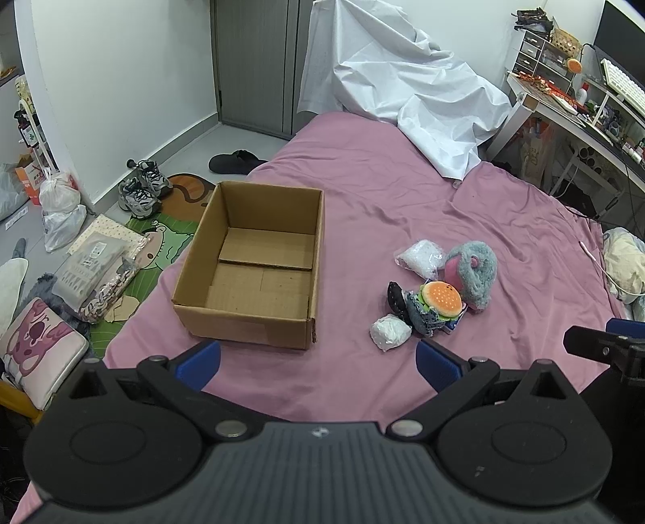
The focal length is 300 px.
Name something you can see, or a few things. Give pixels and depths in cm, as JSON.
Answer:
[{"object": "pink bed sheet", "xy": [403, 210], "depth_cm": 51.8}, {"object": "cardboard box", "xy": [258, 262], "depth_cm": 42.4}]

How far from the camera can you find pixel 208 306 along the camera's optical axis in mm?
382

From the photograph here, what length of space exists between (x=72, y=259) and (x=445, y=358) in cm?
124.4

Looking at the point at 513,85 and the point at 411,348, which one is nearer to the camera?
the point at 411,348

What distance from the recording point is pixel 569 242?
0.526 meters

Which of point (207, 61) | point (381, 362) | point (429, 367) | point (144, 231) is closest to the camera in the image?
point (429, 367)

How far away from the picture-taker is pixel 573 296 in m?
0.431

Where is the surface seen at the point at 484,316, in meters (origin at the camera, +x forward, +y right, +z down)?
(0.391, 0.243, 0.070)

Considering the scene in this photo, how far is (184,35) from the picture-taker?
3.212 feet

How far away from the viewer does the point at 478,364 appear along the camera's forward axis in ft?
0.287

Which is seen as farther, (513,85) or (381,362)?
(513,85)

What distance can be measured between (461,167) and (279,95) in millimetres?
1073

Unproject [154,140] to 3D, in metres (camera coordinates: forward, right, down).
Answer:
(1.194, -0.793, -0.618)

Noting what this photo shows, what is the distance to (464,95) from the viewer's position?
2.194 ft

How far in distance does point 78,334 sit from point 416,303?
0.934 metres

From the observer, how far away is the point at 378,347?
14.51 inches

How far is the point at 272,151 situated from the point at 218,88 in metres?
0.535

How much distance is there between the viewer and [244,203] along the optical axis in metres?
0.423
